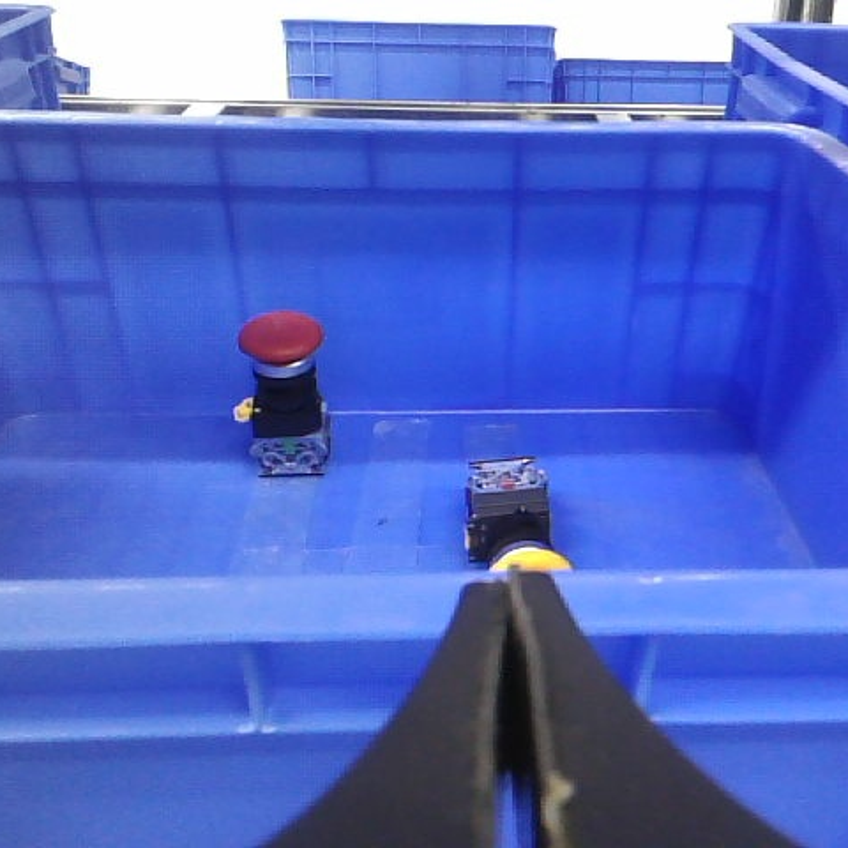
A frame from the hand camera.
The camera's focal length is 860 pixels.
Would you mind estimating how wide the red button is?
around 35 millimetres
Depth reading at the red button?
around 374 millimetres
